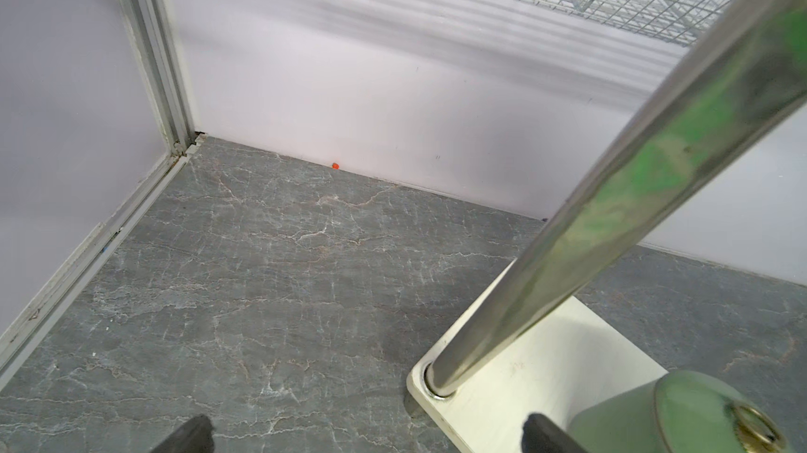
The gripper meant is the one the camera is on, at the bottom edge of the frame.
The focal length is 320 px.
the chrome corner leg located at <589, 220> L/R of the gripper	right
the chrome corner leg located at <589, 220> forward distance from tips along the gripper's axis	1.9in
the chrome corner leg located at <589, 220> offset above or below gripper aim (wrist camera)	1.8in up
